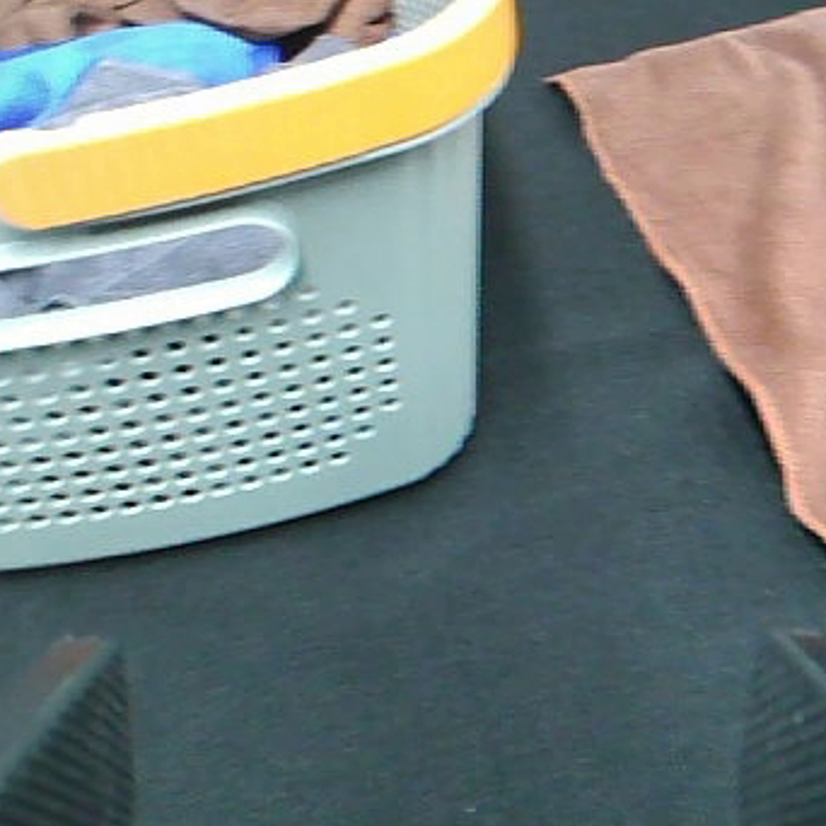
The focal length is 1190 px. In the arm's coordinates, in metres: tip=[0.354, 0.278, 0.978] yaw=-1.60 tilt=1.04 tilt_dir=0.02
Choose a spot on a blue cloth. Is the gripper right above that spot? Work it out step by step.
Blue cloth: at (27, 76)
Going straight down, the gripper lands: below the image
Gap right in the image ≈ -0.180 m
Gap up in the image ≈ 0.370 m
Image right, in the arm's axes = (cos(yaw), sin(yaw)) = (cos(-1.60), sin(-1.60)) = (-0.029, -1.000)
Image up, in the arm's axes = (-sin(yaw), cos(yaw)) = (1.000, -0.029)
Move = gap right × image right + gap up × image up = -0.180 × (-0.029, -1.000) + 0.370 × (1.000, -0.029) = (0.375, 0.169) m
Target = tip + move = (0.354, 0.278) + (0.375, 0.169) = (0.729, 0.447) m
Distance to move = √(0.375² + 0.169²) = 0.411 m
Lined up (within 0.02 m)? 0.411 ≥ 0.02, so no
